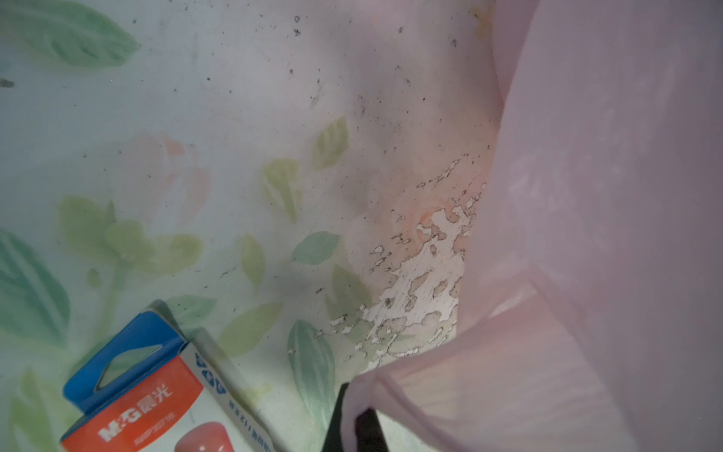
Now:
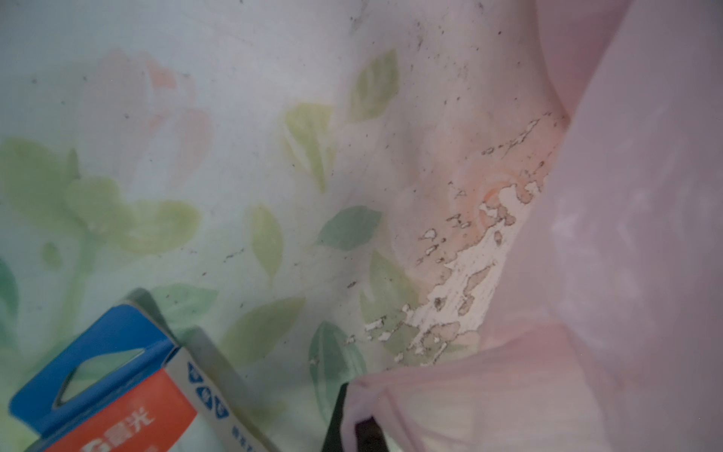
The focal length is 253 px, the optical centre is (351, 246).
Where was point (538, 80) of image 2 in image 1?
[456, 131]
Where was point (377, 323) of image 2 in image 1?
[340, 320]
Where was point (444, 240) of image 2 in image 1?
[390, 253]
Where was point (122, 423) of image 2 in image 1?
[149, 396]
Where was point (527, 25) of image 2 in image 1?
[444, 93]
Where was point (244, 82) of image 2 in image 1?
[233, 147]
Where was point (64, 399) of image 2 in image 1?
[102, 385]
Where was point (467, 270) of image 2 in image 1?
[410, 276]
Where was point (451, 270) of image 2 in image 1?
[397, 276]
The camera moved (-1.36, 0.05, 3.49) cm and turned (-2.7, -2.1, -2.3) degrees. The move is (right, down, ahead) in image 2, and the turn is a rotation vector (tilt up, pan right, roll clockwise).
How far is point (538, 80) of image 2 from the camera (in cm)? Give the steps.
Same point in image 1: (456, 131)
Lens distortion: small, but non-square pixels can throw off triangulation
Depth by eye ≈ 12.1 cm
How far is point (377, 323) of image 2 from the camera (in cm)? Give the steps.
Same point in image 1: (340, 320)
Lens distortion: small
Corrected for the turn = (340, 320) rotated by (2.7, 2.1, 2.3) degrees = (347, 307)
Shift in x = 347 − 377 = -30 px
Pixels from centre = 347 − 351 = -4 px
Depth = (focal length × move right − pixels from centre × move ahead) ÷ shift = (253 × (-1.36) − (-4) × 3.49) ÷ (-30) = (-344.08 − (-13.96)) ÷ (-30) = -330.12 ÷ (-30) = 11.0 cm
